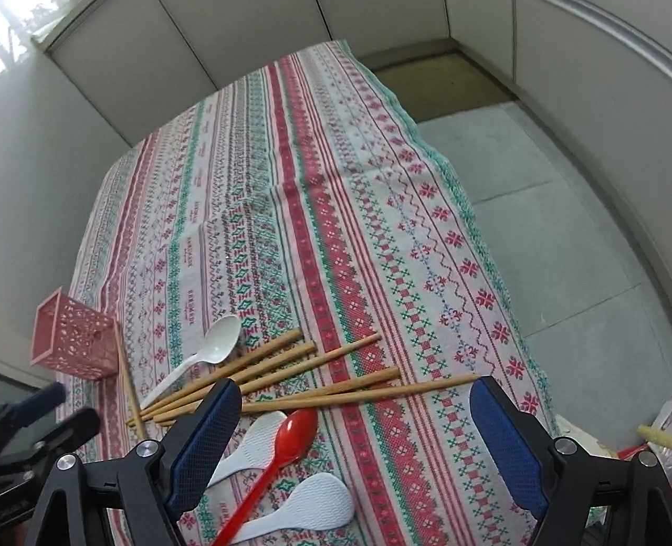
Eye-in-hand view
less depth (the spot at pixel (269, 446) vs the spot at pixel (509, 444)): spot at pixel (509, 444)
sensor-to-spot at pixel (478, 243) distance (millimetres): 261
camera range to the spot at pixel (314, 425) (millimetres): 224
the spot at pixel (412, 409) observed depth (millimetres): 211
depth of the spot at pixel (511, 458) (millimetres): 73
camera-to-spot at pixel (447, 61) distance (millimetres): 931
